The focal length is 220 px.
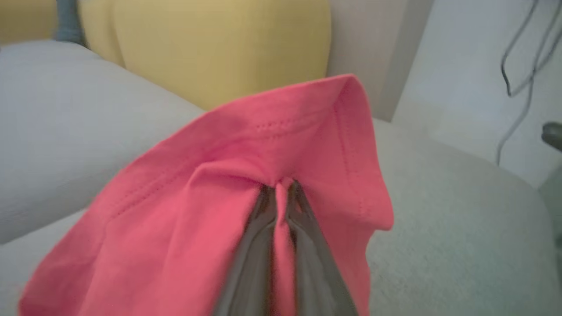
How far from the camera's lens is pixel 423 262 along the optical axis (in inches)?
9.07

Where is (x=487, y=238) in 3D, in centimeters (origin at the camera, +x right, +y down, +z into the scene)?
(27.4, 9.5, 27.3)

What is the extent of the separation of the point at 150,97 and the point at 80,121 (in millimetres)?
219

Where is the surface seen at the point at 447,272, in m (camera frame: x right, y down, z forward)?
(0.179, 0.113, 0.224)

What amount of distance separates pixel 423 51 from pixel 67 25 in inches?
88.23

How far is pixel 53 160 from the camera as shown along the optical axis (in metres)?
0.363

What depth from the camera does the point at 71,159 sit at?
376mm

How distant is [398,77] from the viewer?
60.9 cm

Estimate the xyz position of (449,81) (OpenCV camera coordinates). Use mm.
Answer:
(433, -223, 537)

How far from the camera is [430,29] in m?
0.526

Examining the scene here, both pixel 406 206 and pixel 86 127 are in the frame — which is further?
pixel 86 127

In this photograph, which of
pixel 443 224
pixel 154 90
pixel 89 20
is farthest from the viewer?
pixel 89 20

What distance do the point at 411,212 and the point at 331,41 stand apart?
57.4cm

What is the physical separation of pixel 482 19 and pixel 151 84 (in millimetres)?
1006

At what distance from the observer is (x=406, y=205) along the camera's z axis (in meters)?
0.301

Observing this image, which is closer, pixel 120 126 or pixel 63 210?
pixel 63 210

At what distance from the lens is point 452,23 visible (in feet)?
1.610

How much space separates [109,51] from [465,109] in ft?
5.512

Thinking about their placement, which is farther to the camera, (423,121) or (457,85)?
(423,121)

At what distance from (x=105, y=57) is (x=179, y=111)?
1.120 meters

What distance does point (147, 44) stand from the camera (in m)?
0.781

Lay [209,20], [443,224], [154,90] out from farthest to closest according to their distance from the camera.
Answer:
[154,90], [209,20], [443,224]

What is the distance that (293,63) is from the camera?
560 millimetres
